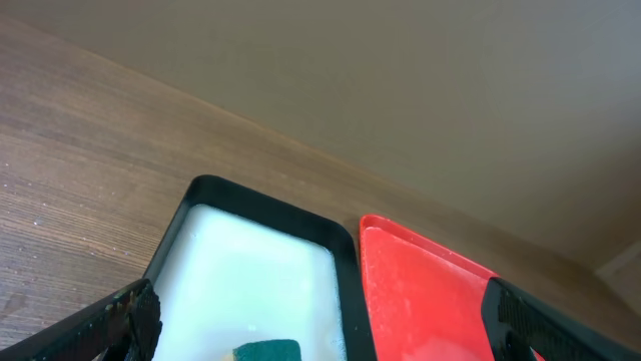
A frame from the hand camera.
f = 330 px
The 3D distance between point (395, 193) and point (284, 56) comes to 333mm.
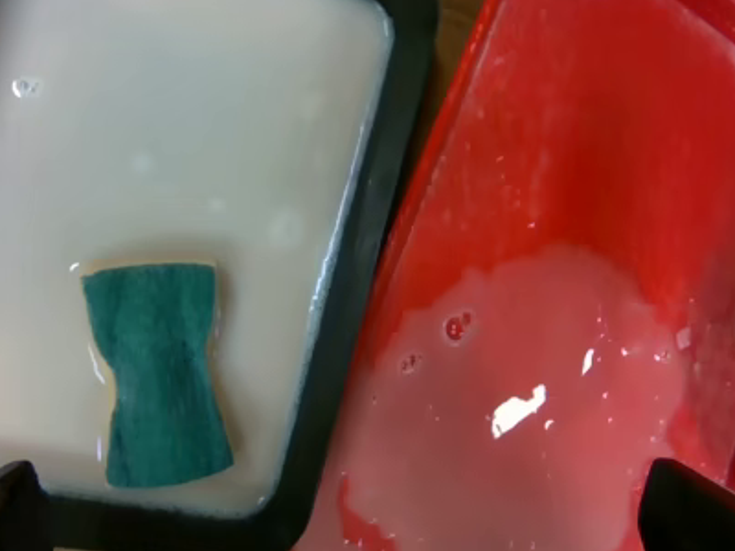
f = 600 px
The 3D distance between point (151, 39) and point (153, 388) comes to 150mm.
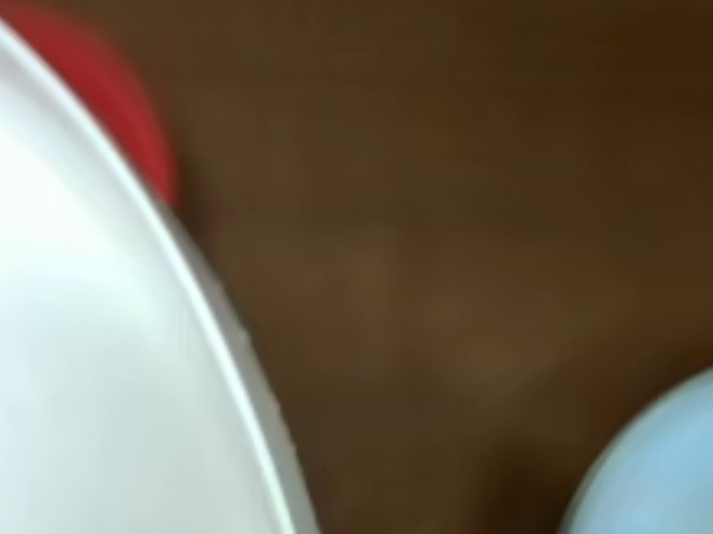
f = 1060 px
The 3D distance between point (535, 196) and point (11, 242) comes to 257mm.
